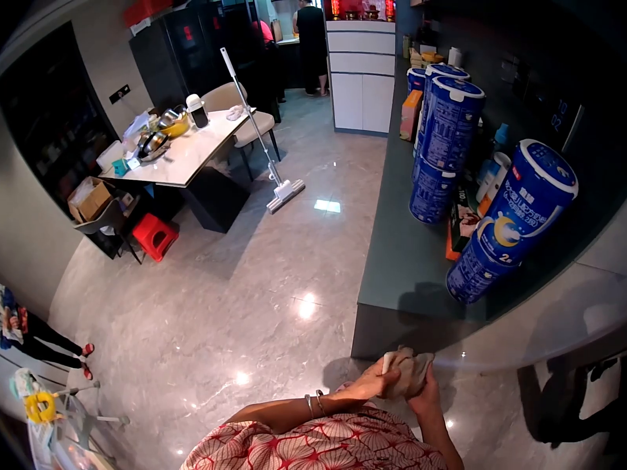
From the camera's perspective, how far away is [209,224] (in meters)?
1.861

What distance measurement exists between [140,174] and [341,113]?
1866 millimetres

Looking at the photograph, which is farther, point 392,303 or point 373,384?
point 392,303

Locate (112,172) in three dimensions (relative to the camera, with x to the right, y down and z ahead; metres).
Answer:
(-1.482, -0.457, 1.265)

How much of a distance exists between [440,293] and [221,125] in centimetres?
149.3

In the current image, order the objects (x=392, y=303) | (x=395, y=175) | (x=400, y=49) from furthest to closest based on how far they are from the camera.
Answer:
(x=400, y=49)
(x=395, y=175)
(x=392, y=303)

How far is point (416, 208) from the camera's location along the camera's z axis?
52.6 cm

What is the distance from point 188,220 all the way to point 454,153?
205.4 centimetres

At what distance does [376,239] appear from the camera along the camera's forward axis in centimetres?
53.0

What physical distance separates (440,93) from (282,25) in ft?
11.237

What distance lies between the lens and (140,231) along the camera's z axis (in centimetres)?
157.8

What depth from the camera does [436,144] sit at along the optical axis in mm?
378

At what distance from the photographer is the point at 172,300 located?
1.481 m

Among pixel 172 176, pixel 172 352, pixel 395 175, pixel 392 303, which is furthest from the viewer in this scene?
pixel 172 352

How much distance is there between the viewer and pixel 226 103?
1.915 meters

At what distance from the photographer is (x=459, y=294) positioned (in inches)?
15.58

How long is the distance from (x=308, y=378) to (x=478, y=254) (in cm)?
114.0

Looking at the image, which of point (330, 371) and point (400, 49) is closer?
point (330, 371)

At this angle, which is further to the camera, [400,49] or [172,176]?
[400,49]

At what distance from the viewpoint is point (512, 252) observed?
10.06 inches

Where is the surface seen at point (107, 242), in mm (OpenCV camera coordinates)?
(-1883, 68, 1600)

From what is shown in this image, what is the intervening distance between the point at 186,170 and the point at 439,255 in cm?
121.3

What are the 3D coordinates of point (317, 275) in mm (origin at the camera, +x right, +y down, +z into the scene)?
(22, 253, 1479)
